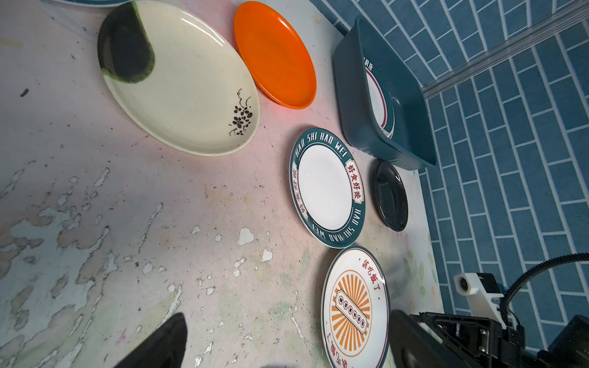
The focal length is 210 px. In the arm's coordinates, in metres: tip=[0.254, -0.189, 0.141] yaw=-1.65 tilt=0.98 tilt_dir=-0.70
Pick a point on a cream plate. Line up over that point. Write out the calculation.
Cream plate: at (179, 79)
Going straight down, the gripper lands at: (191, 293)
Gap right in the picture ≈ -0.037 m
Gap up in the picture ≈ 0.200 m
Picture right, in the arm's axes = (cos(yaw), sin(yaw)) = (cos(-1.65), sin(-1.65)) = (-0.079, -0.997)
Picture up, in the arm's axes = (-sin(yaw), cos(yaw)) = (0.997, -0.079)
Move = gap right * picture right + gap up * picture up = -0.037 * (-0.079, -0.997) + 0.200 * (0.997, -0.079) = (0.202, 0.021) m
New position = tip + move = (0.254, -0.189) + (0.202, 0.021) = (0.456, -0.168) m
Length of the move = sqrt(0.202^2 + 0.021^2) = 0.203 m
Already lined up (within 0.02 m)? 0.203 >= 0.02, so no
